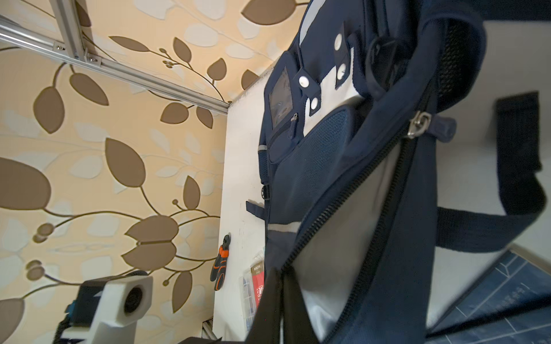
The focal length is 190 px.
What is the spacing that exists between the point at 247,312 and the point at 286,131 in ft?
1.338

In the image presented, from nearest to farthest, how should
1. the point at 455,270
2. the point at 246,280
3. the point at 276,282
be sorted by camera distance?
the point at 276,282 < the point at 455,270 < the point at 246,280

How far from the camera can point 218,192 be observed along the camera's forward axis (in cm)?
74.3

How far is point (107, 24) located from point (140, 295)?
0.572 meters

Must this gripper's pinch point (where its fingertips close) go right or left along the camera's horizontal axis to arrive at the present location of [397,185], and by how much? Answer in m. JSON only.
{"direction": "right", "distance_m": 0.067}

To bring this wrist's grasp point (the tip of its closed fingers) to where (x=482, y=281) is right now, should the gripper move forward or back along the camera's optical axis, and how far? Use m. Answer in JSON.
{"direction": "forward", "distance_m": 0.076}

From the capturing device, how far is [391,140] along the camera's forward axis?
0.101 meters

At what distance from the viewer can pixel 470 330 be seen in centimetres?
17.0

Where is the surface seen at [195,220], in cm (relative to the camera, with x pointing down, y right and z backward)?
(16.9, -29.4, -68.5)

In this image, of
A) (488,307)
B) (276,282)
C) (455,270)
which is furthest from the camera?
(455,270)

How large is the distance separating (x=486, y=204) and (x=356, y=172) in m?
0.179

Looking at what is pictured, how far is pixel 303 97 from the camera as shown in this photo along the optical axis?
0.306m

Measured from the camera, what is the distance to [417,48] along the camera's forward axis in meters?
0.119

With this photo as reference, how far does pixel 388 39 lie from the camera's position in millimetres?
151

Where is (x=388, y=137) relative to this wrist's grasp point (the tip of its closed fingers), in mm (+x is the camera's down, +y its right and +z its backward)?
(-66, 57, -5)

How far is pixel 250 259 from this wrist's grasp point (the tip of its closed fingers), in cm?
41.6

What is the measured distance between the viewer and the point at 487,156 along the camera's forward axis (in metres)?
0.184

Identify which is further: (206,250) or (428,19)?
(206,250)

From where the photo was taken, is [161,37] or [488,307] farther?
[161,37]

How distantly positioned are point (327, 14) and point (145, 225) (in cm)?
68.5

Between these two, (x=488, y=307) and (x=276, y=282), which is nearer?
(x=276, y=282)

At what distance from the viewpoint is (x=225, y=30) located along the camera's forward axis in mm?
455

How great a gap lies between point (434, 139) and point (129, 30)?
2.127ft

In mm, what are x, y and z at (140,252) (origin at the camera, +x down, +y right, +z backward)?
(234, -418, -584)

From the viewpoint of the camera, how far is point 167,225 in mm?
632

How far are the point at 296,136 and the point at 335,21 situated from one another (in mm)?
152

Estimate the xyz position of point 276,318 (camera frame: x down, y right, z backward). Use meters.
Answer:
(0.047, -0.001, -0.066)
